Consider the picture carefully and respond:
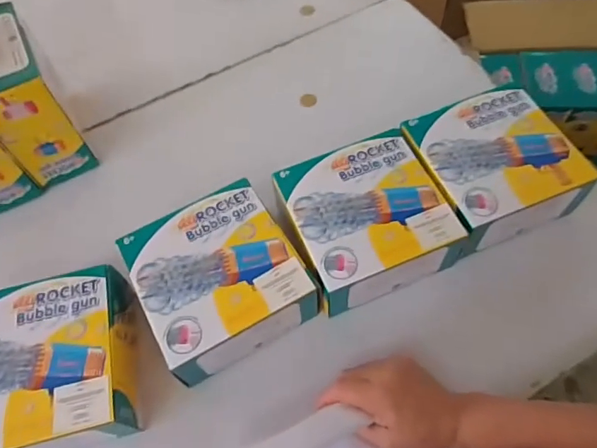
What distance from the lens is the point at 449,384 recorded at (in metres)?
0.51

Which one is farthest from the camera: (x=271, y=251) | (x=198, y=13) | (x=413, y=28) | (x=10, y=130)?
(x=198, y=13)

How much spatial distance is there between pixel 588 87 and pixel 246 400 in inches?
37.14

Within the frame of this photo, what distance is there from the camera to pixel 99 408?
1.394 ft

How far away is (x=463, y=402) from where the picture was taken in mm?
445

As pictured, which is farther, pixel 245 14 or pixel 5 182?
pixel 245 14

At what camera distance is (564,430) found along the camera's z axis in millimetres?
390

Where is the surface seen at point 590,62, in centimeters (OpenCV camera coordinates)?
(62.6, -34.6, 101.3)

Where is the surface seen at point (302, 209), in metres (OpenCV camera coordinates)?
(0.004, -0.016, 0.515)

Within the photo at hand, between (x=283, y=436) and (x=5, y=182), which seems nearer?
(x=283, y=436)

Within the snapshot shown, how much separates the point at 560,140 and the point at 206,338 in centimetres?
44.6

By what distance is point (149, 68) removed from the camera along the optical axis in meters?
0.76

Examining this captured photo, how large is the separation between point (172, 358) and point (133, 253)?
0.12 meters

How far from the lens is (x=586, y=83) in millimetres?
990

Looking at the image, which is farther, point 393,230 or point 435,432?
point 393,230

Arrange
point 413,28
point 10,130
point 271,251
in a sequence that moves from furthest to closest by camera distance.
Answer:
point 413,28 → point 10,130 → point 271,251

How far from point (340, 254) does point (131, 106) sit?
0.43 metres

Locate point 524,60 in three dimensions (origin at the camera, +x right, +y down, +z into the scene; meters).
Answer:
(0.496, -0.358, 1.036)

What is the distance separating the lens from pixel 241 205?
1.725 feet

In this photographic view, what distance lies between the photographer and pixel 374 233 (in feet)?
1.62

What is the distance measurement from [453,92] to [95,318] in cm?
60.6

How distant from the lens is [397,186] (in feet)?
1.72

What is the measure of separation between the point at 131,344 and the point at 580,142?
101.8 cm
